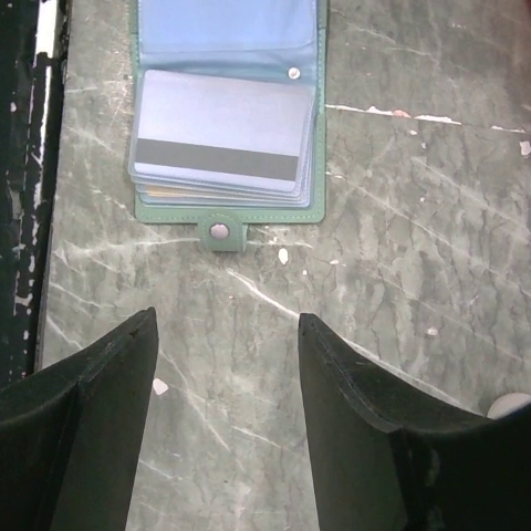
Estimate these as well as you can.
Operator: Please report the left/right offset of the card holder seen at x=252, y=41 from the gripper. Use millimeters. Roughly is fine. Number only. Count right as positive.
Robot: 10
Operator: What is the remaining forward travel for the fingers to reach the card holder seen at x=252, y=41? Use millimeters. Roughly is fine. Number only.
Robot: 168
